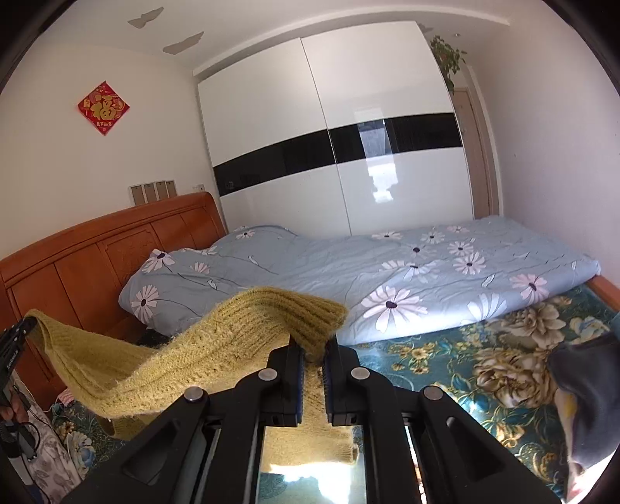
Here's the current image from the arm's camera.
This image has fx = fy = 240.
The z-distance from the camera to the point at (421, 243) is 112.4 cm.
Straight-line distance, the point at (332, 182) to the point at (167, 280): 130.4 cm.
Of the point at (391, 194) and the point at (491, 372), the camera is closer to the point at (491, 372).
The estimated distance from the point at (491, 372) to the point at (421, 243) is 86.3 cm.
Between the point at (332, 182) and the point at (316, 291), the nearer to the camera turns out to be the point at (316, 291).
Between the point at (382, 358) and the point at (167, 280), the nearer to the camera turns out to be the point at (382, 358).
